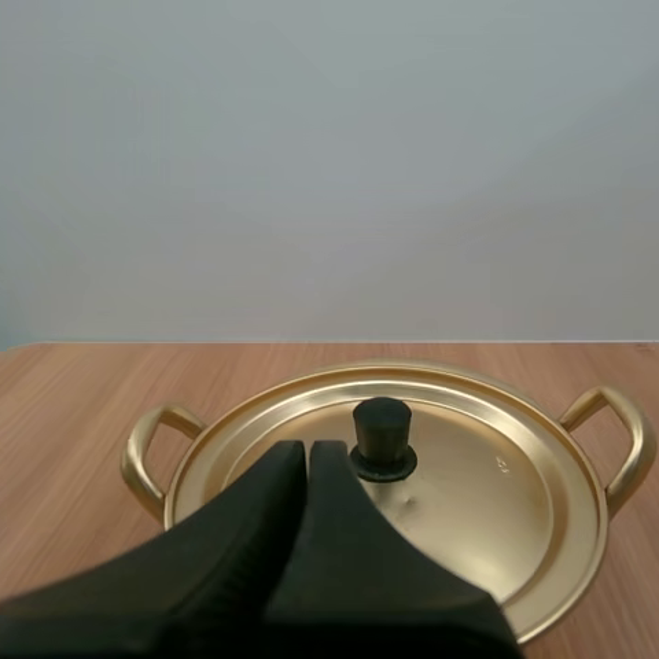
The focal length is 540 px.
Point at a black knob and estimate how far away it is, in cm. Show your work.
Position in the image: (383, 459)
Opposite edges: (383, 397), (383, 481)
Size in the image = 481 - 397 = 84 px
Real size ≈ 3.2 cm
Depth = focal length · real size / size in the image = 540 · 3.2 / 84 = 20.6 cm
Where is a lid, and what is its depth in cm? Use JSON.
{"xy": [493, 493], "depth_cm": 20.9}
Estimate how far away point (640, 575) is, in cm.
25.2
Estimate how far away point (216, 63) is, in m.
0.346
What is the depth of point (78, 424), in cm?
36.6
